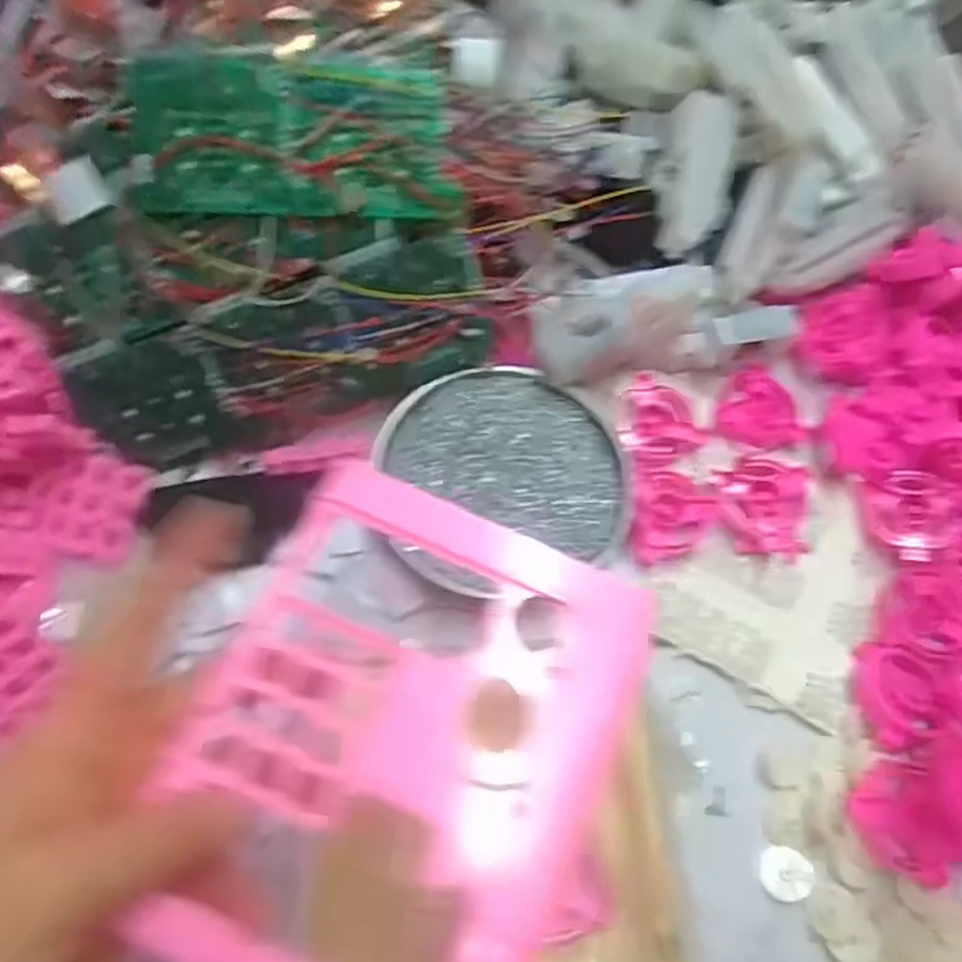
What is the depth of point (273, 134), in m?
0.369
